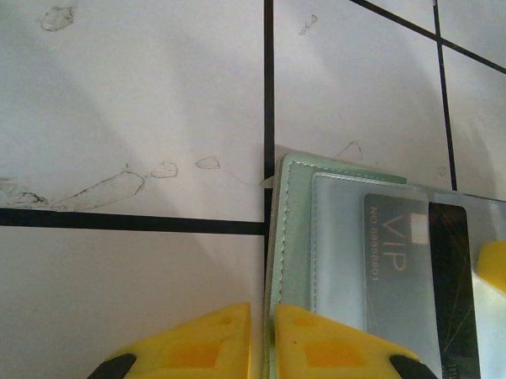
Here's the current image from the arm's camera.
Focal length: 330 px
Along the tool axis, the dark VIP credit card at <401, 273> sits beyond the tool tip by 2 centimetres.
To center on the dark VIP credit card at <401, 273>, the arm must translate right.
